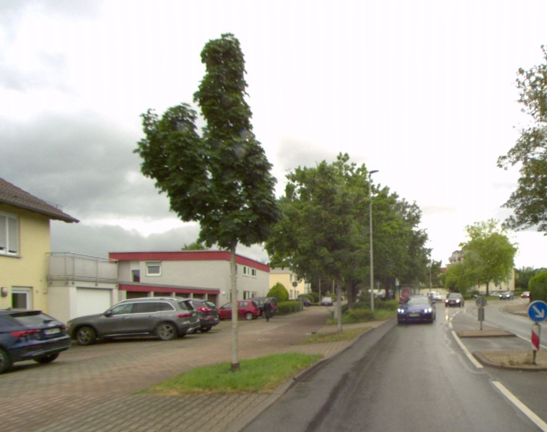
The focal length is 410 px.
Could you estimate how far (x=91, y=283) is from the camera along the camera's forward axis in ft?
69.0

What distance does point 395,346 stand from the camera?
1314cm

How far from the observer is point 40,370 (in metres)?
11.4

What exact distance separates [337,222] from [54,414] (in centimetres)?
1112

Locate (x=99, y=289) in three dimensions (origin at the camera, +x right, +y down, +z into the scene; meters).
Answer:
(-7.64, 3.57, 21.57)

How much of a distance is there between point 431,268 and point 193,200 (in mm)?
49148

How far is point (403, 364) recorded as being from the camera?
9859 millimetres

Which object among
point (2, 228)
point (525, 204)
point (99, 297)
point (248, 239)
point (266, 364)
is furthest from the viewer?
point (99, 297)

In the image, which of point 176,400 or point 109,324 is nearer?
point 176,400

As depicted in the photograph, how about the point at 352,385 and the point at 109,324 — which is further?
the point at 109,324

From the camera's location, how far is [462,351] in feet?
37.4

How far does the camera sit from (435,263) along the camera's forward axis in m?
52.1

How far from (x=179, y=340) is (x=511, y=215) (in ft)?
51.0

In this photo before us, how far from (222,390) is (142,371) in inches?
155

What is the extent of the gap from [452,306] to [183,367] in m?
37.9

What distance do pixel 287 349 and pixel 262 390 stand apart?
7.14m

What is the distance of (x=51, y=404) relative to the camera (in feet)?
23.4

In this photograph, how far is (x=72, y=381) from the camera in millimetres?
9242

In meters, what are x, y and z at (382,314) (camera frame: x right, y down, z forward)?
(6.70, 5.90, 24.21)

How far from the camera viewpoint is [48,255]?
65.4 ft

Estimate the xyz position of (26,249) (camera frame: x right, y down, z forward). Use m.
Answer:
(-9.12, 1.56, 19.21)

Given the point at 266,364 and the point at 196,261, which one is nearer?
the point at 266,364

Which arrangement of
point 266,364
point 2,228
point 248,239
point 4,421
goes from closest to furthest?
point 4,421, point 248,239, point 266,364, point 2,228
